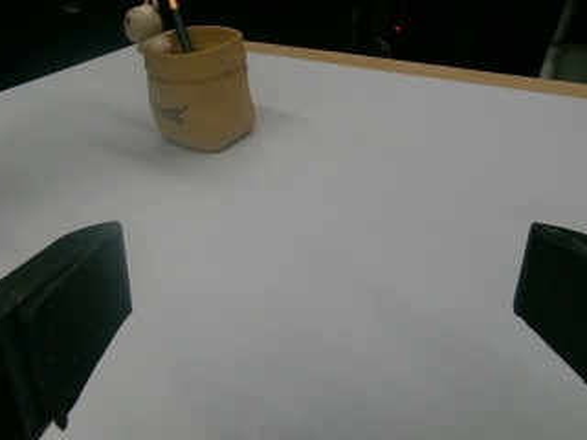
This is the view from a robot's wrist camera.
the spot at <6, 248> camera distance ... 238 millimeters
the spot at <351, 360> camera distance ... 164 millimeters
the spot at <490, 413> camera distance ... 143 millimeters
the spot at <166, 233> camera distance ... 238 millimeters
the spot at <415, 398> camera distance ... 149 millimeters
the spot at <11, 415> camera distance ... 57 millimeters
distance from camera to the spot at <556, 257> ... 74 millimeters
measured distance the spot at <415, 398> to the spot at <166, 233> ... 162 millimeters
